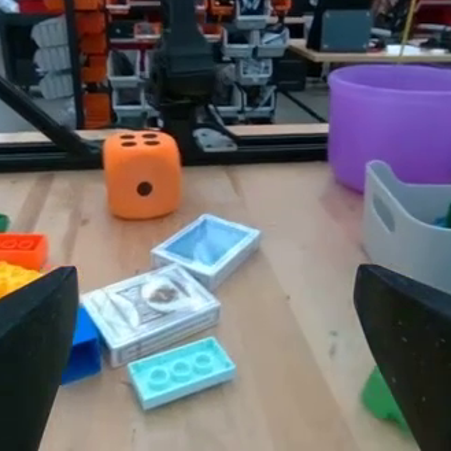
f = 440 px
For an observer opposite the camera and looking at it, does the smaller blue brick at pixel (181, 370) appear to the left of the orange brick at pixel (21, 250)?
yes
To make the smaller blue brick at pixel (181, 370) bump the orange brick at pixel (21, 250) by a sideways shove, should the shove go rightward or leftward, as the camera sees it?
leftward
